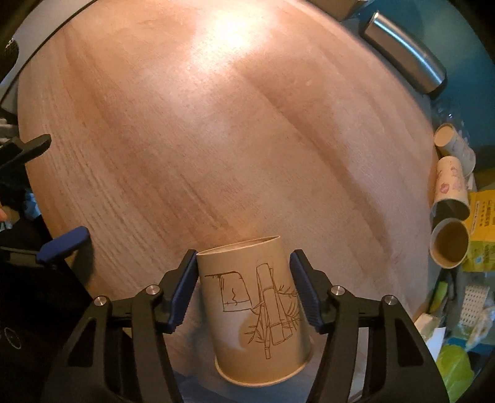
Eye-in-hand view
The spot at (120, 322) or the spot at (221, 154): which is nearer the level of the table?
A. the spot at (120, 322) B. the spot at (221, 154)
B.
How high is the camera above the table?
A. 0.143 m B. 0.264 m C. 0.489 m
A.
